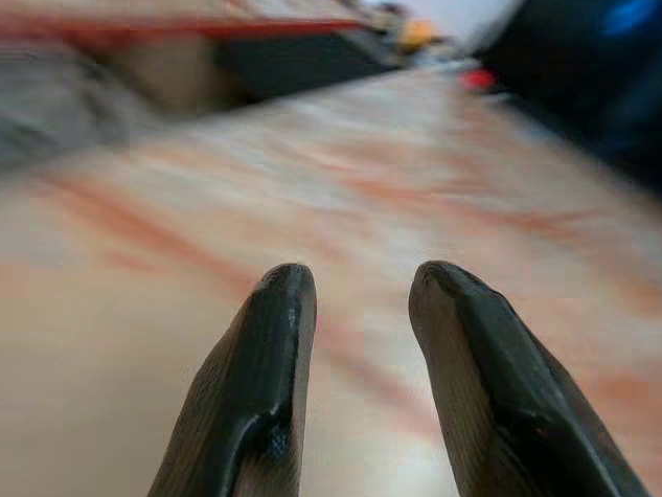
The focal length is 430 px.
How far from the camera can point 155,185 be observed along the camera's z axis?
0.22m

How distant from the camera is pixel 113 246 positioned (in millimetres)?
184

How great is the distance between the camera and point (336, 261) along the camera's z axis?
246 millimetres

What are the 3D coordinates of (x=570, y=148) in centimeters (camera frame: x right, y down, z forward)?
(51.0, -21.4, 90.6)

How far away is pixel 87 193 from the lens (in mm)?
199

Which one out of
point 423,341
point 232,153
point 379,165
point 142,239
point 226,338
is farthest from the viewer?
point 379,165

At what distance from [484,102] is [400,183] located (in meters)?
0.57

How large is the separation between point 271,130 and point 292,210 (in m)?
0.10

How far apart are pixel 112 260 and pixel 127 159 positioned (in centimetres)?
7.3

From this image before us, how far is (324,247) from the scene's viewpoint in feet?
0.82

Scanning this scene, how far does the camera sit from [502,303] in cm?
7.6

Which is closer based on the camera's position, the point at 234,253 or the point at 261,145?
the point at 234,253

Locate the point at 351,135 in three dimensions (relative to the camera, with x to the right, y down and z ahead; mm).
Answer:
(19, -104, 395)

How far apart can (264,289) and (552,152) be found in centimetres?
83.9

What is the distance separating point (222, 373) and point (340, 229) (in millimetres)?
213

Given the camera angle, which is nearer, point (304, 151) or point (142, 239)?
point (142, 239)

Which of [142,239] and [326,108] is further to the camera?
[326,108]

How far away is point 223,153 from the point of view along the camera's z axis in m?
0.27

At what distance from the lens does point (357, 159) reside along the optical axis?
0.36 m

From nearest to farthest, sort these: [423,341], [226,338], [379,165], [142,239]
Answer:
[226,338], [423,341], [142,239], [379,165]

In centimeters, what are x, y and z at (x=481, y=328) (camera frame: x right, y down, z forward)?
(2.4, 1.3, 6.9)

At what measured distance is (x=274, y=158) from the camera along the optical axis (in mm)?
299

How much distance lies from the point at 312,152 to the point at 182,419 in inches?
11.35
